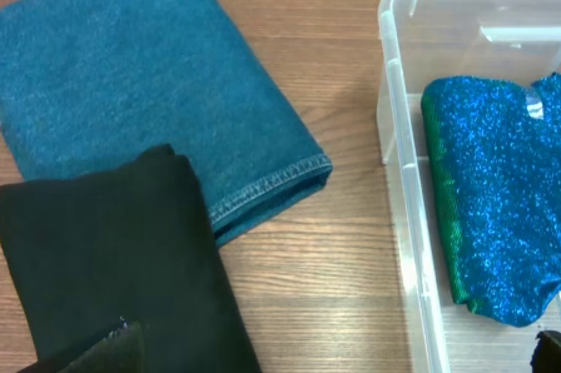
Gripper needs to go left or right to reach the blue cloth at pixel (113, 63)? left
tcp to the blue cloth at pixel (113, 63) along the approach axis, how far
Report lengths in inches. 12.0
